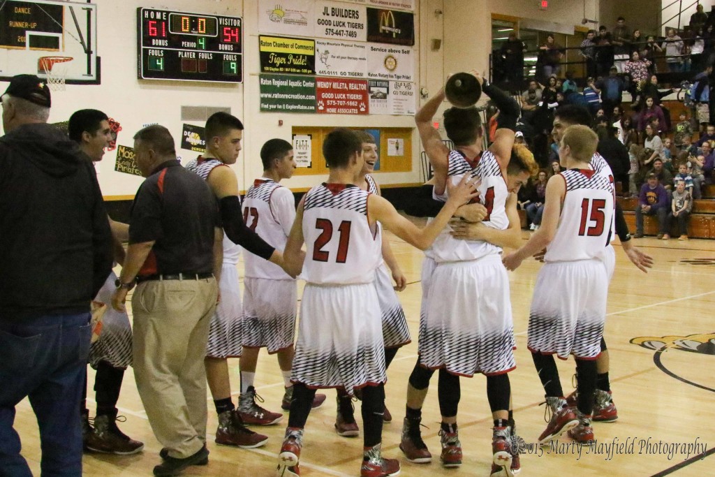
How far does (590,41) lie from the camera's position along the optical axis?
80.2ft

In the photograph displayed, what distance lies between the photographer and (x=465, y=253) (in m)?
4.52

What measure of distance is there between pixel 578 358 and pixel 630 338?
340cm

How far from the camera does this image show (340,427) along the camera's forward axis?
5.41m

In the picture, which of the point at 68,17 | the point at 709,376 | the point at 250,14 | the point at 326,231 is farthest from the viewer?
the point at 250,14

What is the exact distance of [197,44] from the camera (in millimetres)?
18750

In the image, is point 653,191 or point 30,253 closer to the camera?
point 30,253

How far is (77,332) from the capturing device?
3.58m

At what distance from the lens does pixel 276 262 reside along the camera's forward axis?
4742 millimetres

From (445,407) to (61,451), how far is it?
6.69ft

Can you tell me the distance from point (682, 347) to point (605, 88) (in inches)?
603

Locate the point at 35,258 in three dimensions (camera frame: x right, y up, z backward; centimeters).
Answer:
(-132, -8, -349)

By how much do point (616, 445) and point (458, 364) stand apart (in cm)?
127

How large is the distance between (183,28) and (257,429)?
47.4 feet

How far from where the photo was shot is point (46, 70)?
16547 millimetres

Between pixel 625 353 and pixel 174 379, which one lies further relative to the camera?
pixel 625 353

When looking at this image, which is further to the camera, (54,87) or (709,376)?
(54,87)

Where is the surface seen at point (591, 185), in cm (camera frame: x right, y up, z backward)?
(141, 32, -512)

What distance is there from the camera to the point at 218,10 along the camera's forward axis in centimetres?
1933

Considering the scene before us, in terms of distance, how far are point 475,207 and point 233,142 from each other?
1.58m

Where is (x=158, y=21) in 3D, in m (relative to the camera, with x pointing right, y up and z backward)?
(-4.23, 4.61, -18.09)

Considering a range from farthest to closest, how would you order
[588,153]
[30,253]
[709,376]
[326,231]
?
[709,376] → [588,153] → [326,231] → [30,253]

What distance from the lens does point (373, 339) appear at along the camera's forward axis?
445cm
